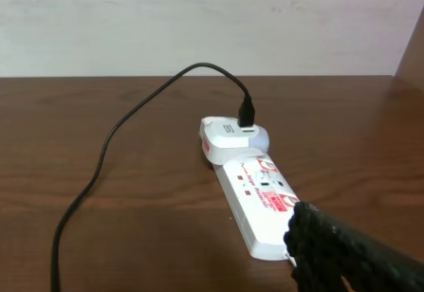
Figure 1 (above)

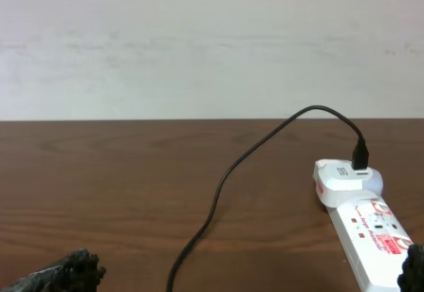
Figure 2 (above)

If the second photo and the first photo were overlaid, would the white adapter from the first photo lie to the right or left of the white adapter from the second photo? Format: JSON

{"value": "left"}

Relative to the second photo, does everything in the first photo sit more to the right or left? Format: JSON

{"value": "left"}

